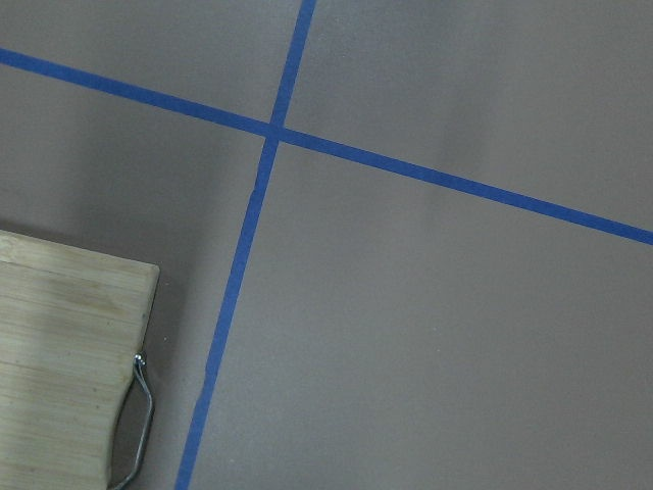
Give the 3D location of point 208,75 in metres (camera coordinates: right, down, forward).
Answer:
(-0.086, -0.122, 0.340)

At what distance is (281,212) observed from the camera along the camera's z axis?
1.145ft

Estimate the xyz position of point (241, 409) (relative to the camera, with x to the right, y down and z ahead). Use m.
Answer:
(-0.064, 0.124, 0.351)

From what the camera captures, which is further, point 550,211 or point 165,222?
point 550,211

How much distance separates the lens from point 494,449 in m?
0.372

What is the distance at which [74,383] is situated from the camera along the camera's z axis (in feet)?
1.059

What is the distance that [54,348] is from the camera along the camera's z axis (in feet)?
1.052

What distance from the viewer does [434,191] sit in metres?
0.360

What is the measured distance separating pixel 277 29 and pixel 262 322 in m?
0.215

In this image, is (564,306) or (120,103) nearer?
(120,103)

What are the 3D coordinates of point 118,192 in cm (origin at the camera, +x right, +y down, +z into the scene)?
(-14.9, -3.6, 33.7)

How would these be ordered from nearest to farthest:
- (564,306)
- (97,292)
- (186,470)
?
(97,292), (186,470), (564,306)

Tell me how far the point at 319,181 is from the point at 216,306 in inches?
4.72

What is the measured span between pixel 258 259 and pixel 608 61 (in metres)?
0.314

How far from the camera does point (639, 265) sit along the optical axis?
0.379 metres

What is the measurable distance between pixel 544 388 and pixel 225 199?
0.946 ft

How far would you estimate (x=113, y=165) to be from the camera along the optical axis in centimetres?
33.6

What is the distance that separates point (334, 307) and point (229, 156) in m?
0.136

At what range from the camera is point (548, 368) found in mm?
374

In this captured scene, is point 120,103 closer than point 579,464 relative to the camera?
Yes

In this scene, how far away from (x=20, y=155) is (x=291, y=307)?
218 mm

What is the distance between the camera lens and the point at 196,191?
0.342m

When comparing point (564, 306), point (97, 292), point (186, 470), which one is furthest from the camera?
point (564, 306)
